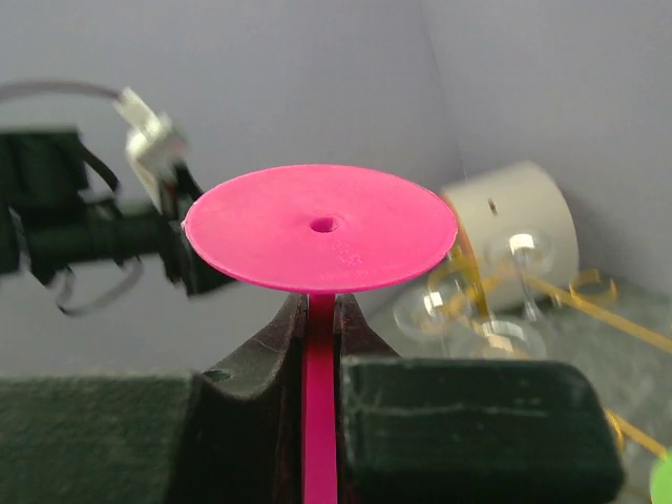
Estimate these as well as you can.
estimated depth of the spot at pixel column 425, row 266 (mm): 99
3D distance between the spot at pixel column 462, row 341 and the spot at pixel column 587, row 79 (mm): 520
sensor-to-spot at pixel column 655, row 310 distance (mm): 687
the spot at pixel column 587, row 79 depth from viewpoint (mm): 622
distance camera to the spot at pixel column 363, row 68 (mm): 779
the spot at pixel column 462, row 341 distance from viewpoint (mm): 333
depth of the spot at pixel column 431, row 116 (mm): 883
